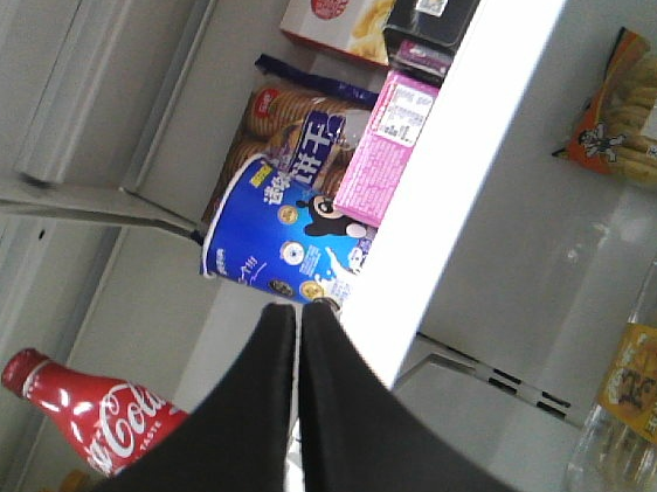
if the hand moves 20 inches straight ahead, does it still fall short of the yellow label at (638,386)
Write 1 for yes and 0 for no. 0
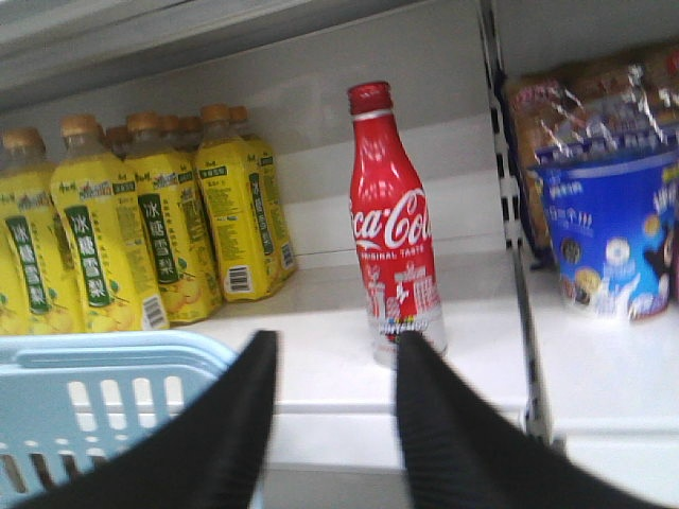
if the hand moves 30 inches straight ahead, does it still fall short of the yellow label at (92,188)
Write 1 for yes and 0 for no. 0
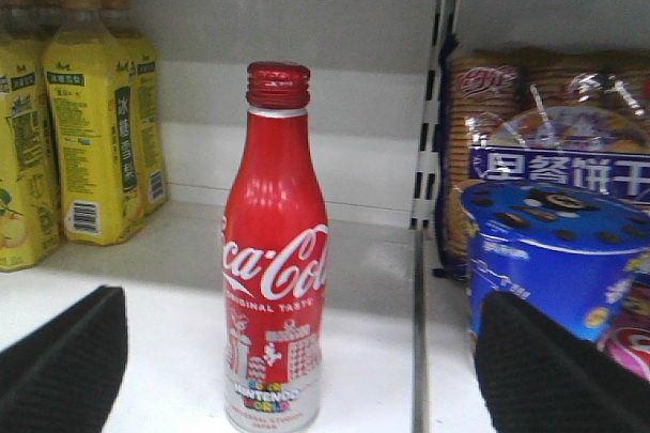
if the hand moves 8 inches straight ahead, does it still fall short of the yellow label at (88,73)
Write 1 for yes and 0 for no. 1
